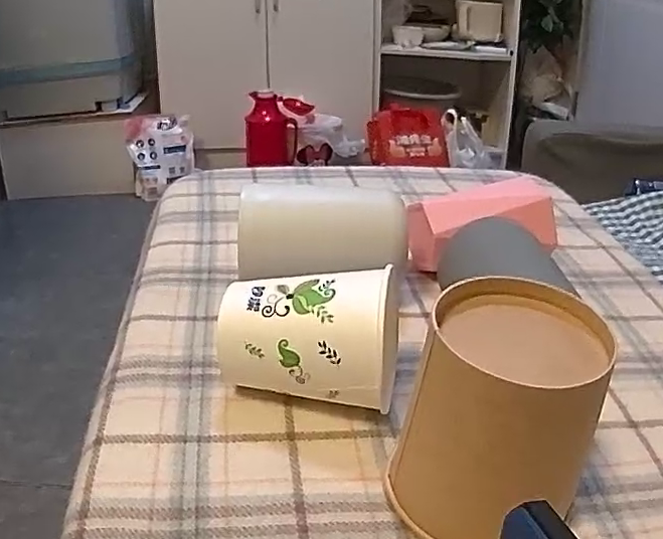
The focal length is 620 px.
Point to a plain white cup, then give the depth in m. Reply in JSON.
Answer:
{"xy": [320, 230], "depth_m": 0.366}

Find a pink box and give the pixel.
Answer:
[445,227]

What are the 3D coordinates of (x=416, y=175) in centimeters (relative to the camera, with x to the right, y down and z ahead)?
(8.6, -9.5, 61.7)

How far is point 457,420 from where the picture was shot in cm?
21.3

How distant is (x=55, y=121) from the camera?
1.83 meters

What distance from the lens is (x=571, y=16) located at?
79.32 inches

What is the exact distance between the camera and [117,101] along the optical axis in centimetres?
183.9

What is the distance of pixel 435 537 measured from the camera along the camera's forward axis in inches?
9.19

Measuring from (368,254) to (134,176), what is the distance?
5.645 feet

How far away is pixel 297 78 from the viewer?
1.93 metres

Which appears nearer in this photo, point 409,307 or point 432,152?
point 409,307

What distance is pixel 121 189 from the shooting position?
195.2 cm

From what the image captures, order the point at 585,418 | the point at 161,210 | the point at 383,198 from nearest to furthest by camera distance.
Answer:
the point at 585,418 → the point at 383,198 → the point at 161,210

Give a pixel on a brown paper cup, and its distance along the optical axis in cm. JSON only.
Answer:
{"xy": [501, 415], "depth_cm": 20.2}

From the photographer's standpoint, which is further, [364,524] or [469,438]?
[364,524]

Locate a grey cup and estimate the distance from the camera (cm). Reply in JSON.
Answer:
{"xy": [510, 257], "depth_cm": 32.0}

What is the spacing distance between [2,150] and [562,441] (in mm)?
2081

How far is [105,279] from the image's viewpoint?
4.744 feet

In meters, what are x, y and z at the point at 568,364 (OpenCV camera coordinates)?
(0.088, 0.033, 0.214)

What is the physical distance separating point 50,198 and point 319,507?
6.385 feet

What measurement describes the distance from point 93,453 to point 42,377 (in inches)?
37.55
